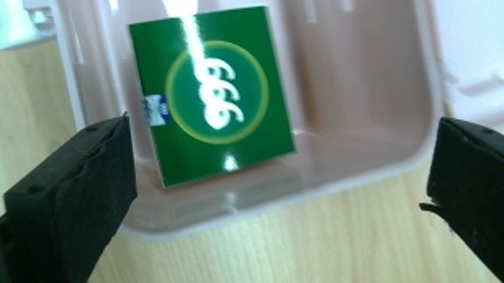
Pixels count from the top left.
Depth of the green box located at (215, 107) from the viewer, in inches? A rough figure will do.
7 in
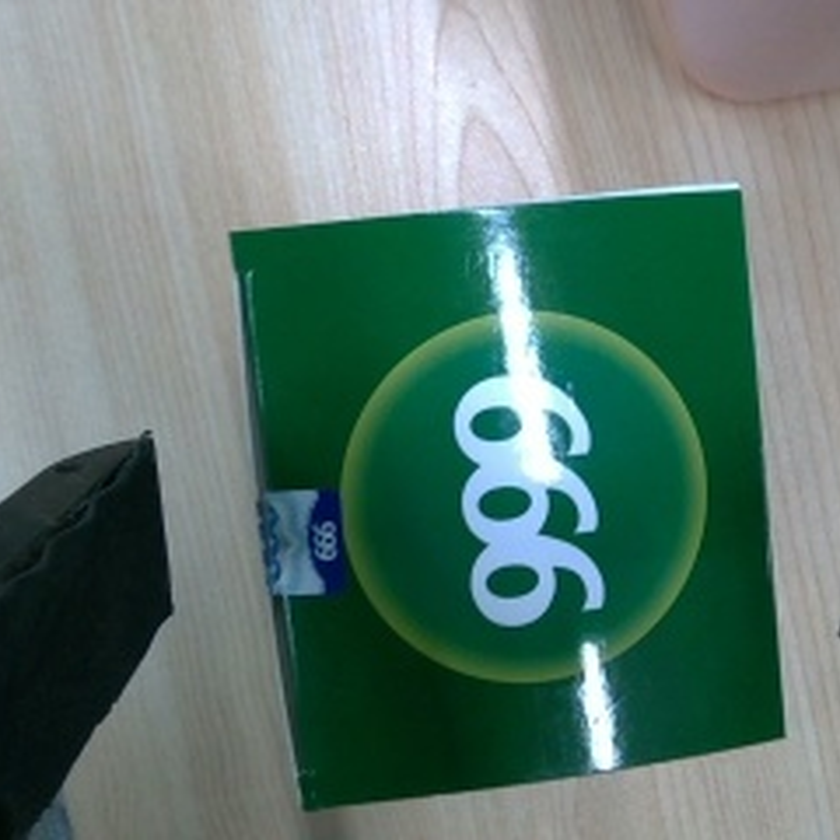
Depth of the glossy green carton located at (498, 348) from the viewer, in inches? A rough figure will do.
4 in
